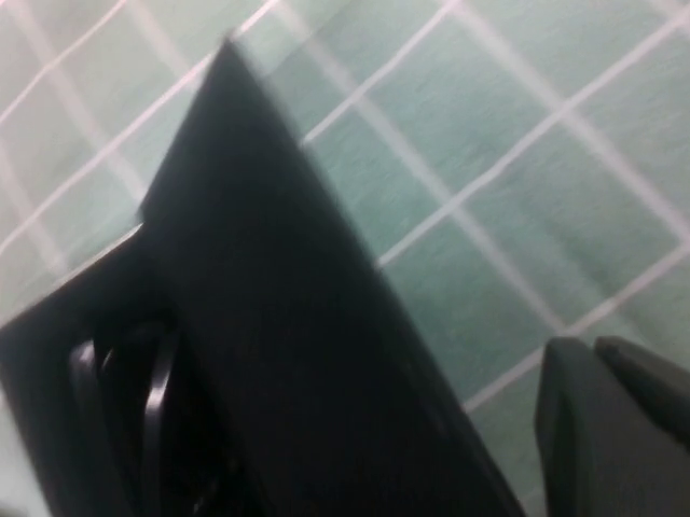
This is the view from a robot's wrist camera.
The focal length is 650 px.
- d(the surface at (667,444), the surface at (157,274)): 13.9cm
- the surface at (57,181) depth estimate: 27.7cm
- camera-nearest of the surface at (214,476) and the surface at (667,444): the surface at (667,444)
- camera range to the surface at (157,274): 18.2cm
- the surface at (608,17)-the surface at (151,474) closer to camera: the surface at (151,474)
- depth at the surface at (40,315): 19.2cm
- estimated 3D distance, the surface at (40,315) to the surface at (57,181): 10.3cm
